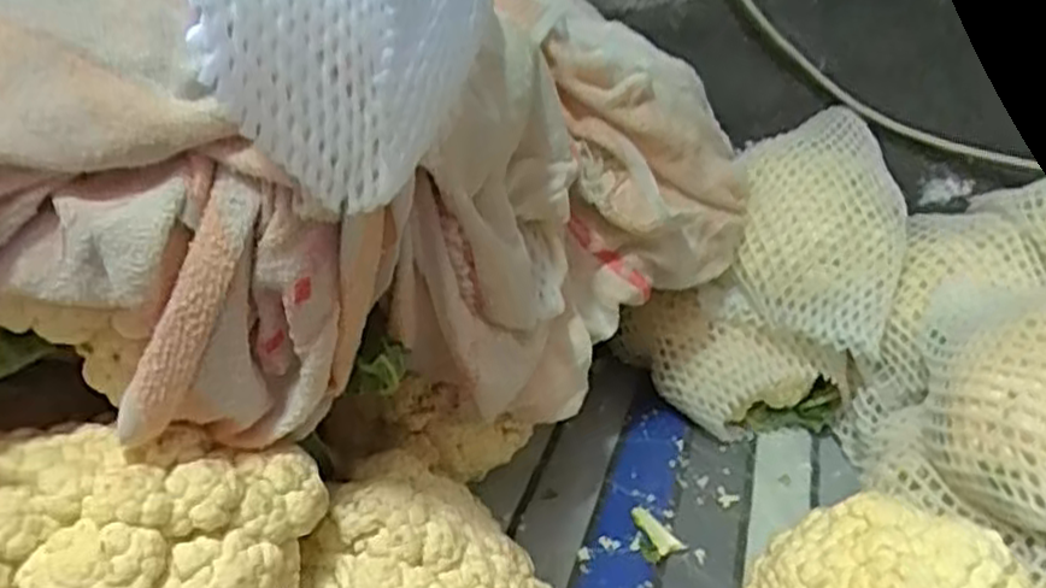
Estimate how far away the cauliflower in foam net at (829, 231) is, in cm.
75.9
